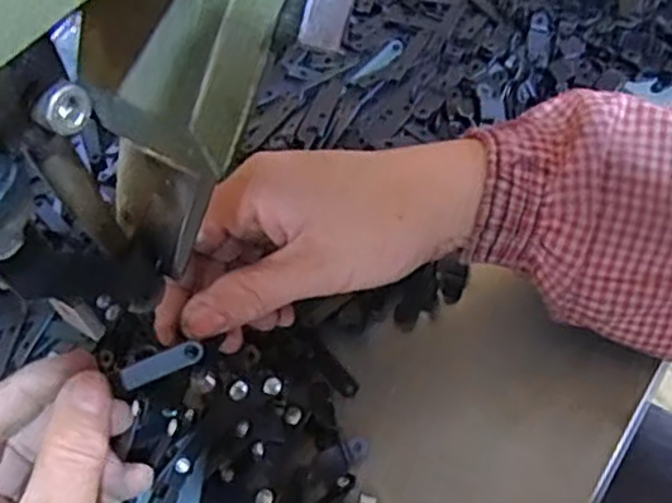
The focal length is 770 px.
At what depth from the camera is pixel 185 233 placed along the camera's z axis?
0.842ft

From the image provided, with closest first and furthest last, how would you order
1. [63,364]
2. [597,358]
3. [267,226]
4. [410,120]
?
[63,364] → [267,226] → [597,358] → [410,120]

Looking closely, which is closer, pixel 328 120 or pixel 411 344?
pixel 411 344

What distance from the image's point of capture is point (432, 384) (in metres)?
0.35

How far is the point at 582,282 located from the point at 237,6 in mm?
180

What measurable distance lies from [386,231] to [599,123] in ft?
0.31

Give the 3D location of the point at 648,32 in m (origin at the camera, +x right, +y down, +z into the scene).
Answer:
(0.182, -0.128, 0.441)

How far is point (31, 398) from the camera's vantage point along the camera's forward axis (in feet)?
0.89

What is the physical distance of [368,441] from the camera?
0.34 metres

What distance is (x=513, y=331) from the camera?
0.36 metres

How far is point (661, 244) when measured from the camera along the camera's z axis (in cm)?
29.7

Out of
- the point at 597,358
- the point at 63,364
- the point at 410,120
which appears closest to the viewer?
the point at 63,364

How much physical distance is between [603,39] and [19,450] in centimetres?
37.1

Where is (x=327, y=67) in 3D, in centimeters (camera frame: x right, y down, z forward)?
(-0.5, -11.1, 46.5)

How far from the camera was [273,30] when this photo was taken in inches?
8.30

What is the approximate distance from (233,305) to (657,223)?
16.8cm

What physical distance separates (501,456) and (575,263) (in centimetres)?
9.2

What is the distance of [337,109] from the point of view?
0.44 metres

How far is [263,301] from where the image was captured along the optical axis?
303 millimetres

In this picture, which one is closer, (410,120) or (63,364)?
(63,364)

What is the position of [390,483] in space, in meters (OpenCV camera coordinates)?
(0.023, 0.098, 0.325)

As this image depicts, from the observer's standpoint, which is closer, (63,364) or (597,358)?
(63,364)

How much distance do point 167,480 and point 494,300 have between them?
170mm
